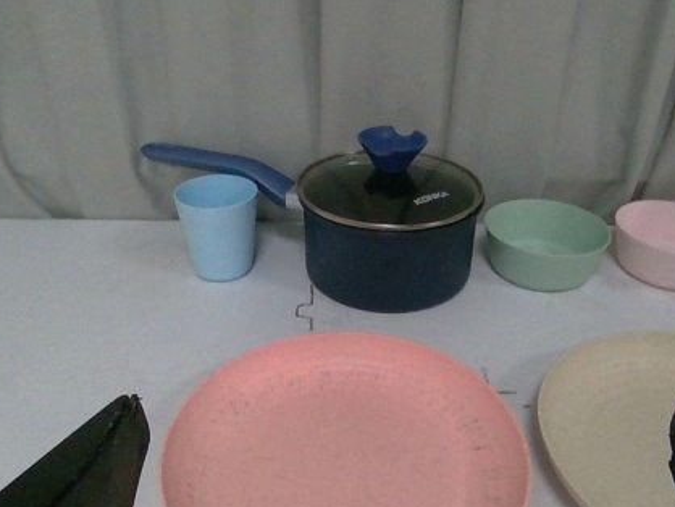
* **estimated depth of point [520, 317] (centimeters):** 58
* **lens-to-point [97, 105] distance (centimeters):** 62
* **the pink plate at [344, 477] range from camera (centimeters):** 42
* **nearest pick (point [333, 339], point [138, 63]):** point [333, 339]
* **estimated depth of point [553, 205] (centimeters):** 68
